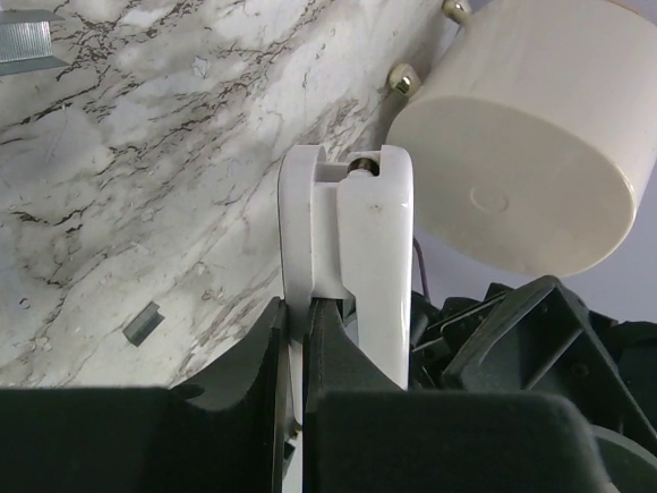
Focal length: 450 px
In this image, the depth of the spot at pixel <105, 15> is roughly 13.7 cm.
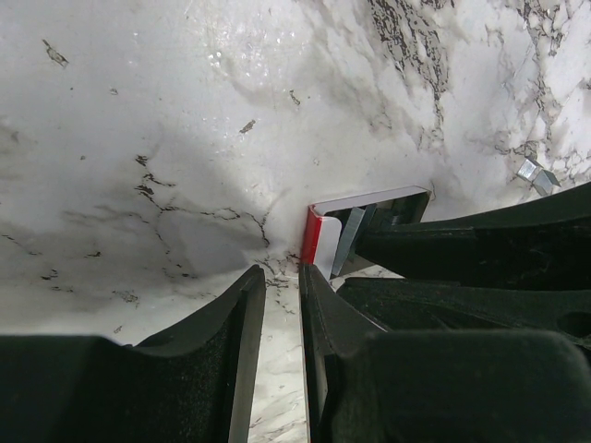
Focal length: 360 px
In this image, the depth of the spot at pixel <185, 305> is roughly 14.7 cm.
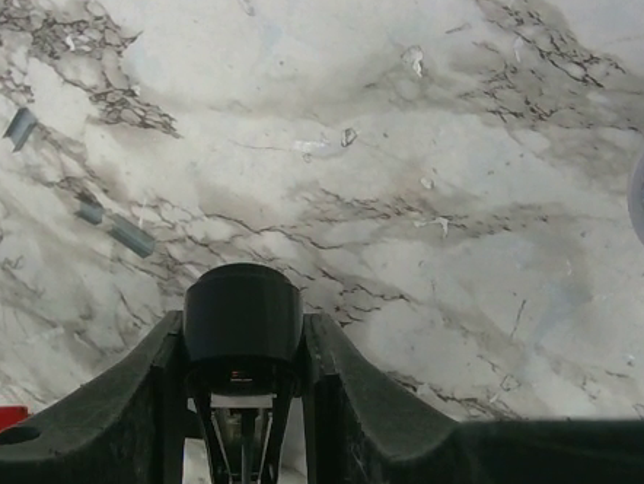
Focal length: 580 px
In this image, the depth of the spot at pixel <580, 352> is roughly 25.3 cm.
